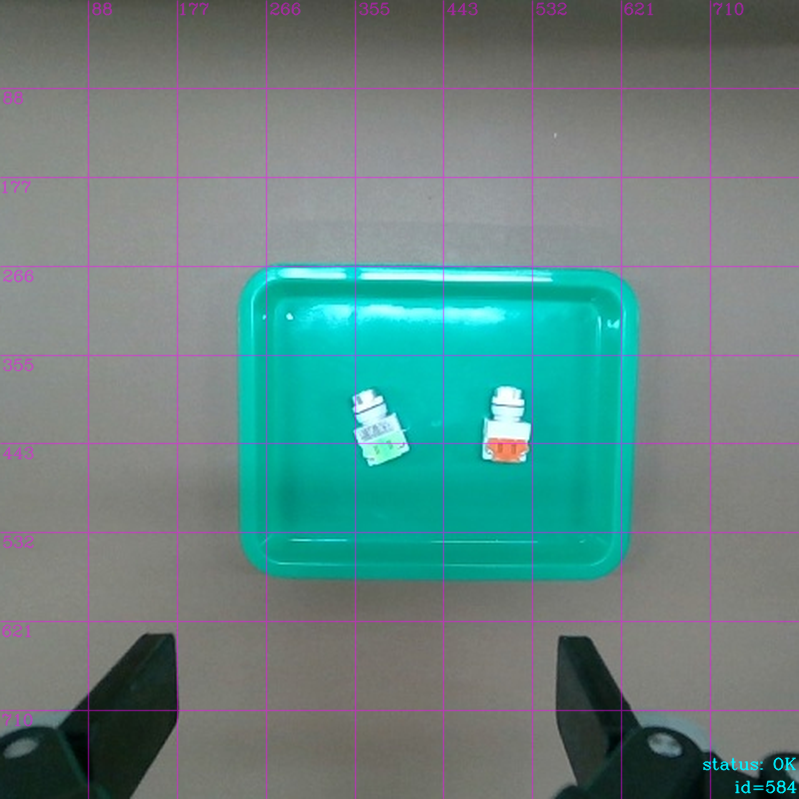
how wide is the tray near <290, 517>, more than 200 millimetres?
Yes
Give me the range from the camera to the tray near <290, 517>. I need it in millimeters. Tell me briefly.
The depth at the tray near <290, 517> is 570 millimetres.
